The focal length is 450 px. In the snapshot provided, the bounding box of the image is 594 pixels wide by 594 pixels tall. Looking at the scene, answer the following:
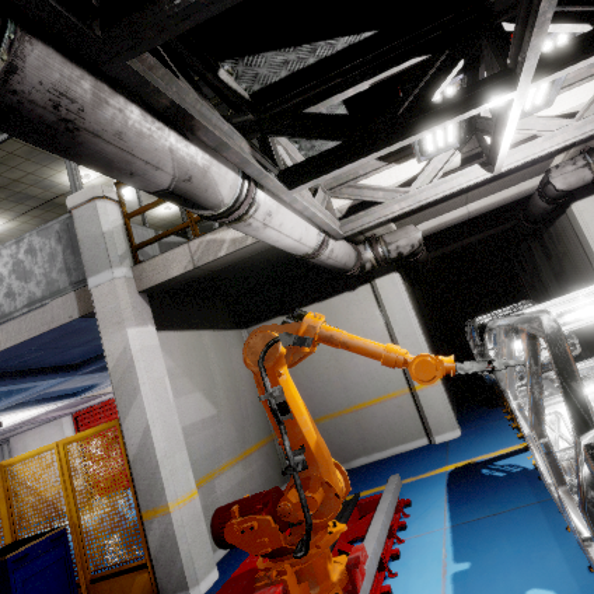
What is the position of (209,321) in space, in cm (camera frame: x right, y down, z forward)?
(-160, 41, 875)

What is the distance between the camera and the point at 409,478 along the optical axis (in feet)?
22.8

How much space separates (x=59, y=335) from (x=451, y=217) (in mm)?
7099

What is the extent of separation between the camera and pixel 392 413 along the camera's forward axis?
345 inches

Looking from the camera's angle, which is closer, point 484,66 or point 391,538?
point 484,66

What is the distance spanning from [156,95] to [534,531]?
15.0 feet

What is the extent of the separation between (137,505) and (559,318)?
5.56 m

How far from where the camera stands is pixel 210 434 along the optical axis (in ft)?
24.8

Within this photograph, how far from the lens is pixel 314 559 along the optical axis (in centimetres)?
352

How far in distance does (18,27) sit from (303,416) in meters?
2.84

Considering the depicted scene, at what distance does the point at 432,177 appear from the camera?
17.1 ft

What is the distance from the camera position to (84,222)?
6521mm

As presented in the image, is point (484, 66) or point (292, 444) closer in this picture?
point (292, 444)

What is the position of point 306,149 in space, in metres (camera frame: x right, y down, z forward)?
(0.11, -1.61, 4.71)

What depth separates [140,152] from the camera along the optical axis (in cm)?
225

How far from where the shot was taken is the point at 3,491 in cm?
673

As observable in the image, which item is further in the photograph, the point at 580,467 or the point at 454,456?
the point at 454,456

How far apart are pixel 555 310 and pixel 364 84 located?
2.28 meters

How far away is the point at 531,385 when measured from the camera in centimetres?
272

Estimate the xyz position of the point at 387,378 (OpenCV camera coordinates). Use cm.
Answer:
(181, 157, 883)

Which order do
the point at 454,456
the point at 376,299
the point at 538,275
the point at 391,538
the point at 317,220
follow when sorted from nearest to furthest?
the point at 317,220 < the point at 391,538 < the point at 454,456 < the point at 376,299 < the point at 538,275

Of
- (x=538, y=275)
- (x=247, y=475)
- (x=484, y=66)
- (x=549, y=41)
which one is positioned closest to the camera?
(x=549, y=41)

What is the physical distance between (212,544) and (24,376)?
5678 millimetres
